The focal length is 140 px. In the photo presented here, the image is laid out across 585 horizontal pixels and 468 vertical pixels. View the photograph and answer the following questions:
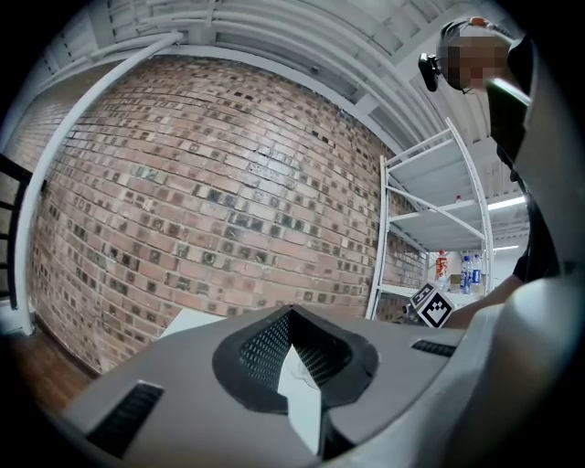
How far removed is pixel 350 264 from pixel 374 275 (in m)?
0.26

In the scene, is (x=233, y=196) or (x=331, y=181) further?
(x=331, y=181)

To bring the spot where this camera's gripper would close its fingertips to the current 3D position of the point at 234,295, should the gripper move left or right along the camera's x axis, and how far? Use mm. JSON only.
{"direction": "left", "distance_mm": 239}

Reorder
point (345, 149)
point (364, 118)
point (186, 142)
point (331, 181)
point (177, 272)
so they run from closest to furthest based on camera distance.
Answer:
point (177, 272) → point (186, 142) → point (331, 181) → point (345, 149) → point (364, 118)

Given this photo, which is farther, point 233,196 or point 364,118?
point 364,118

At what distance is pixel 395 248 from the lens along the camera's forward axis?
1065 mm

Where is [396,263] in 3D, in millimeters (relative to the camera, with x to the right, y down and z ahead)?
(921, 289, 1046)

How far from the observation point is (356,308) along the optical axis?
2.351 ft

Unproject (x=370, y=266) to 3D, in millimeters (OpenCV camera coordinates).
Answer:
(503, 227, 810)

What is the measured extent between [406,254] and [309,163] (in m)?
1.28

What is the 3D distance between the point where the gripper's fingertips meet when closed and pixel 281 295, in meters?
0.51

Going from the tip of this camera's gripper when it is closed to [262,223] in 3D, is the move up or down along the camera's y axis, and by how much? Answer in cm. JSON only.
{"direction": "up", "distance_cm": 8.8}

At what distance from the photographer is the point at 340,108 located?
102.0 centimetres

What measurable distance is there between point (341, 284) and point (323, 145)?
2.826 feet

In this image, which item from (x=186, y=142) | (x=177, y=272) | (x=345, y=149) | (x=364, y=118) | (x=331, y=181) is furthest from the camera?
(x=364, y=118)

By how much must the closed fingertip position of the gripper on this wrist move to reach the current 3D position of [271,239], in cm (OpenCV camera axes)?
(-10.2, -1.7, 47.4)

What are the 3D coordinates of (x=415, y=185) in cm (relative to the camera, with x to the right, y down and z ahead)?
(118.7, -45.0, 103.9)

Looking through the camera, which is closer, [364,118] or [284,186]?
[284,186]

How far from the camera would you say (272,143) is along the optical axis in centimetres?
66.8

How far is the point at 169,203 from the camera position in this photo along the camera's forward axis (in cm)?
45.7

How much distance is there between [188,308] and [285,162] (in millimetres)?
802

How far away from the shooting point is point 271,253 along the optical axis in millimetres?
575

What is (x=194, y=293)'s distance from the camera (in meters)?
0.44

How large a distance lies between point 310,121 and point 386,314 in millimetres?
1601

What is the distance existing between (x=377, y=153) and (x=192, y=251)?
1.61 metres

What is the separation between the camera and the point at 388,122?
45.11 inches

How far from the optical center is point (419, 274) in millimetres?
1249
